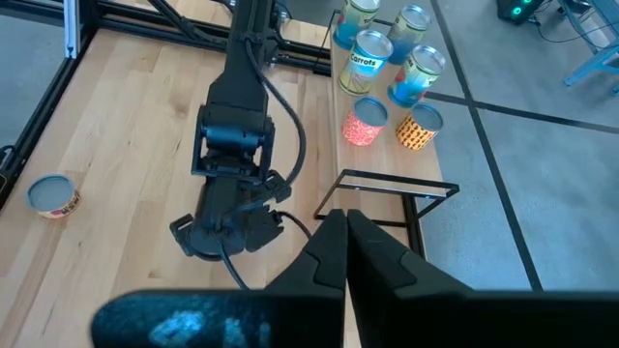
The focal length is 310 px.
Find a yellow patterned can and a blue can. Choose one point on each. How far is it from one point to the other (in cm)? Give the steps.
Yellow patterned can: pixel (420, 127), depth ≈ 53.1 cm
Blue can: pixel (346, 29), depth ≈ 63.8 cm
Offset in the image plane ≈ 24.3 cm
Depth offset = 63.8 - 53.1 = 10.7 cm
Total distance = √(offset in the image plane² + depth offset²) = √(24.3² + 10.7²) = 26.6 cm
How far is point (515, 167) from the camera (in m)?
2.096
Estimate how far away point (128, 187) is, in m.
0.558
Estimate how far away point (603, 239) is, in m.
1.978
